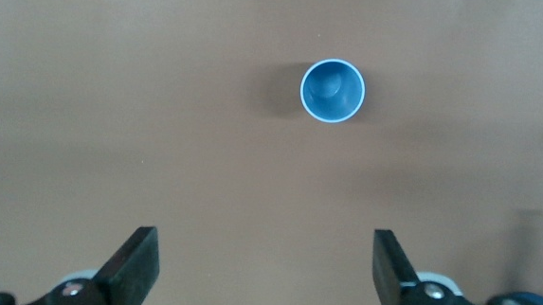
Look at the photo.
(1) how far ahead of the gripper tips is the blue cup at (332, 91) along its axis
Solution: roughly 0.392 meters
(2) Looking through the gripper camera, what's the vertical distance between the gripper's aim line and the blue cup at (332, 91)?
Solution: up 0.035 meters
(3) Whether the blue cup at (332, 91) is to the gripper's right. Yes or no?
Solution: yes
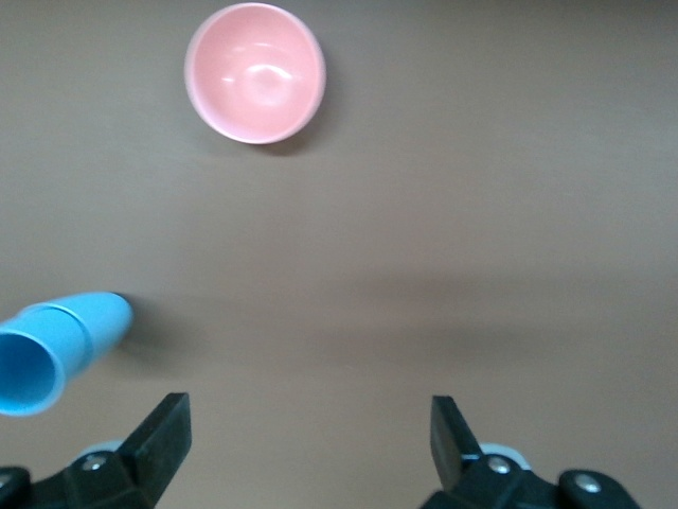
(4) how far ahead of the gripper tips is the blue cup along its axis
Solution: roughly 0.190 meters
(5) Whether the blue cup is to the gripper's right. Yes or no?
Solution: no
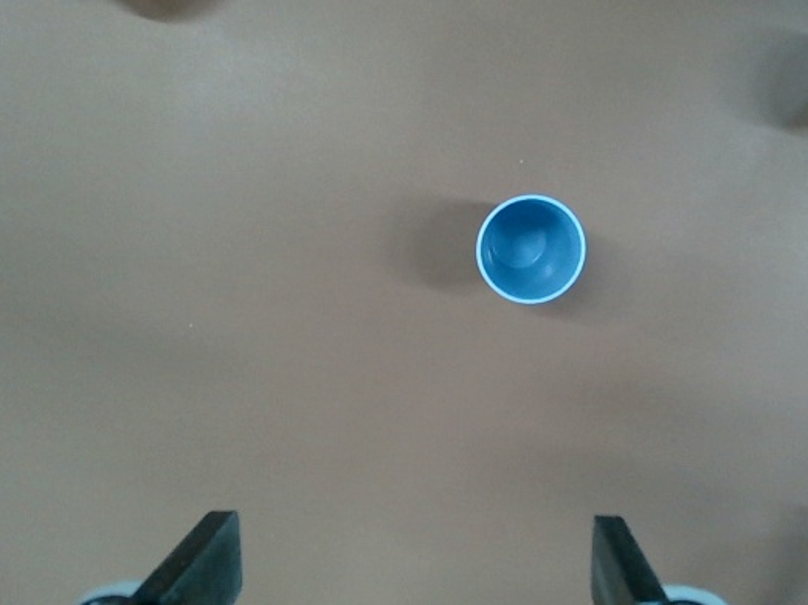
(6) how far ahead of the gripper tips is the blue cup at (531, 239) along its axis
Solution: roughly 0.375 meters
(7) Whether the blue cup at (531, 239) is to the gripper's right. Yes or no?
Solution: yes
